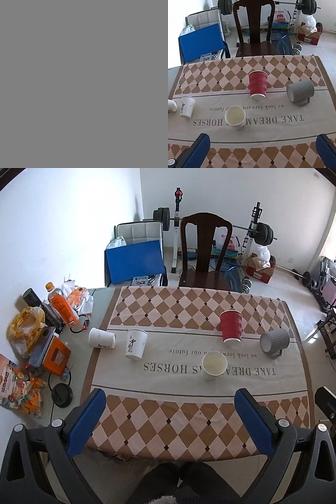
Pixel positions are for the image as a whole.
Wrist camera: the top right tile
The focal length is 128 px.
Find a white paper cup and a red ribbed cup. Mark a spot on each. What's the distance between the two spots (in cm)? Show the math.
White paper cup: at (235, 115), depth ≈ 44.9 cm
Red ribbed cup: at (258, 87), depth ≈ 52.7 cm
Difference in the image plane ≈ 13.2 cm
Depth difference = 52.7 - 44.9 = 7.8 cm
Straight-line distance = sqrt(difference in the image plane^2 + depth difference^2) = sqrt(13.2^2 + 7.8^2) = 15.3 cm
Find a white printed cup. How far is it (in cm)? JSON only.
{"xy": [187, 106], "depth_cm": 49.2}
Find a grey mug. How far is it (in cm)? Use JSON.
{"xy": [299, 90], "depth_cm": 50.8}
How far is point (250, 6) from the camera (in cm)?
101.7
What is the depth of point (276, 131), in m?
0.49
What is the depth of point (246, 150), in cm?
45.5
